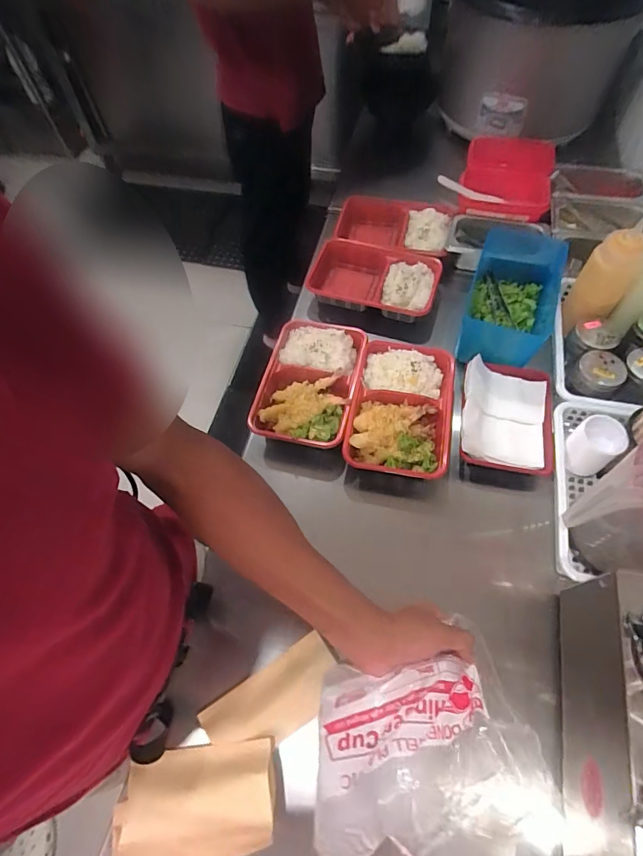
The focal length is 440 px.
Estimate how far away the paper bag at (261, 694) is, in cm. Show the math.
Endpoints: (211, 743), (333, 655)
True size ≈ 16.8 cm
Apparent size = √((333 - 211)² + (743 - 655)²) = 150 px
Distance = focal length · true size / apparent size = 440 · 16.8 / 150 = 49.3 cm
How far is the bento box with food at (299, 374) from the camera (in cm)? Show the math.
Endpoints: (321, 323), (290, 443)
True size ≈ 19.1 cm
Apparent size = √((321 - 290)² + (443 - 323)²) = 124 px
Distance = focal length · true size / apparent size = 440 · 19.1 / 124 = 67.8 cm
